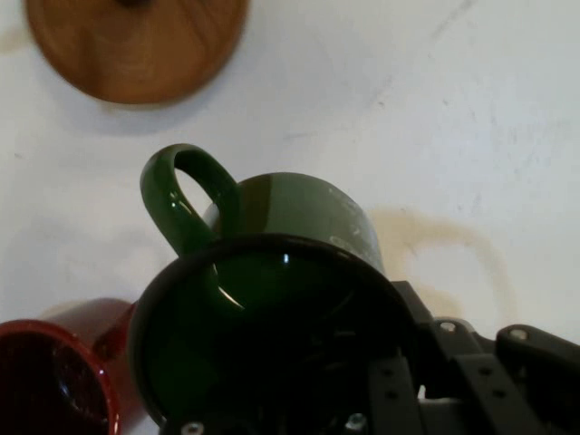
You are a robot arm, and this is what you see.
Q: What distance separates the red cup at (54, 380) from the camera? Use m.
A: 0.377m
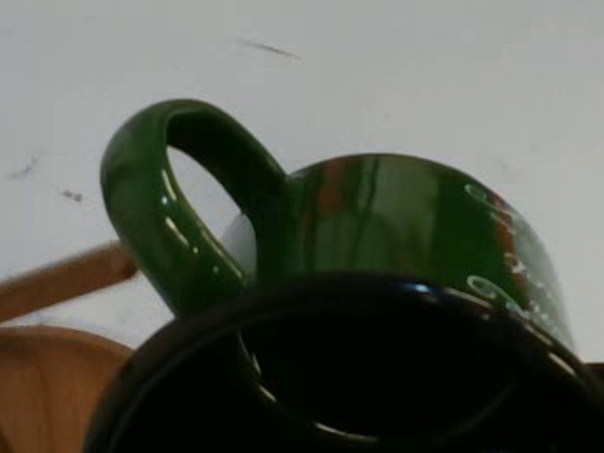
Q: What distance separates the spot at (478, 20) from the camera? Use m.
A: 0.537m
